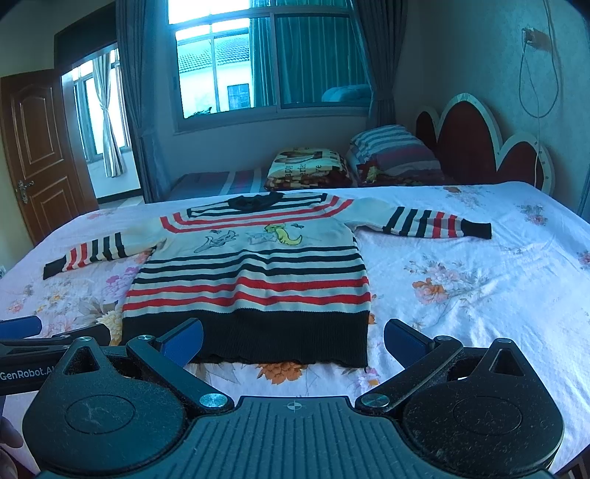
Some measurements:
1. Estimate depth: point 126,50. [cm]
132.0 cm.
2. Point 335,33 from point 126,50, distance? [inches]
65.4 in.
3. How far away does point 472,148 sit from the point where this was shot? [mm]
1294 mm.
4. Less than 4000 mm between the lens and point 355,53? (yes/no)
Yes.
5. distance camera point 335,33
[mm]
1713 mm.
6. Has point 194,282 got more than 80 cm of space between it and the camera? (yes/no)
No.
